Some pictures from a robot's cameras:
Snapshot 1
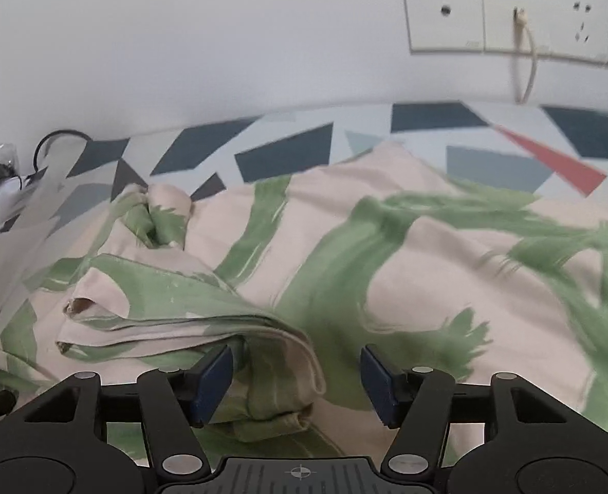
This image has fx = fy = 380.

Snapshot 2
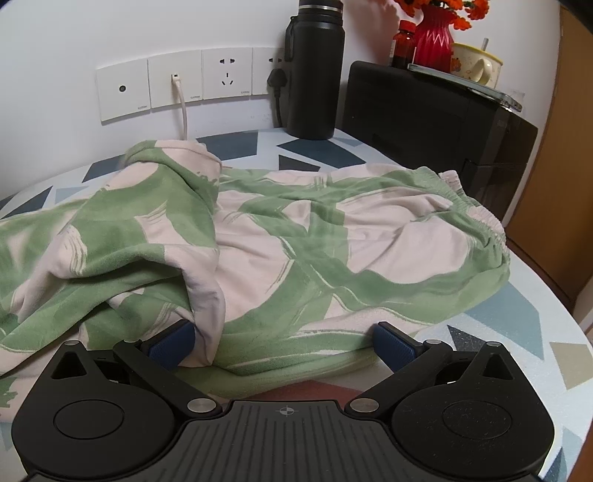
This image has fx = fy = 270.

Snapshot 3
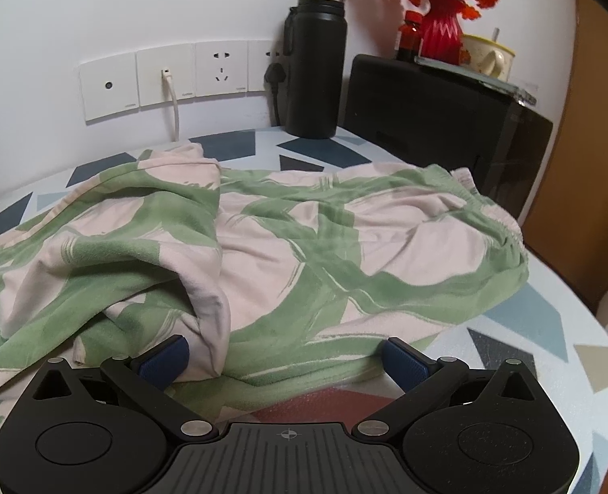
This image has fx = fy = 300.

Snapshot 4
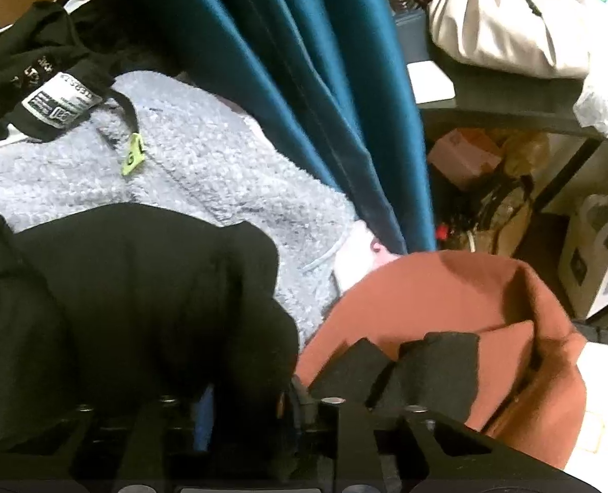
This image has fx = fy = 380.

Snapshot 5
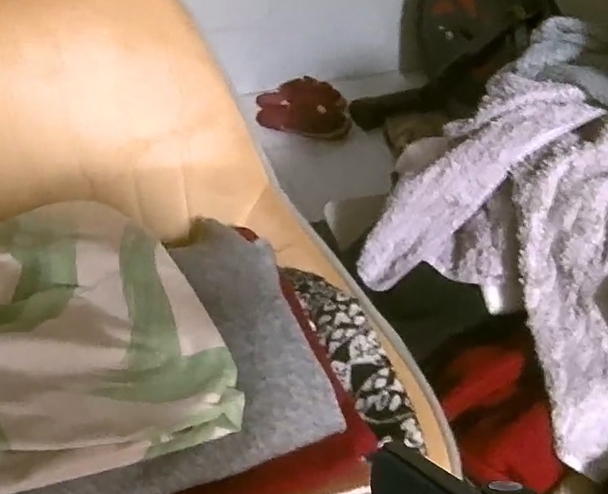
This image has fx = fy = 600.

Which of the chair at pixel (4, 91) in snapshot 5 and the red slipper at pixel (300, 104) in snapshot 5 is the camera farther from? the red slipper
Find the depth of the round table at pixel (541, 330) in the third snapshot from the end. 17.6 centimetres
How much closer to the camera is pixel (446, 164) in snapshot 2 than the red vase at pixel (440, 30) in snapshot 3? 5.8 centimetres
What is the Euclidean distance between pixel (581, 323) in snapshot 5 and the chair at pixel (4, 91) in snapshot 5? 51.5 centimetres
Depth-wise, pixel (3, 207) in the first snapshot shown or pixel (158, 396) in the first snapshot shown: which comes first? pixel (158, 396) in the first snapshot shown
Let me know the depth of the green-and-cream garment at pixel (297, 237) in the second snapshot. 22.7 centimetres
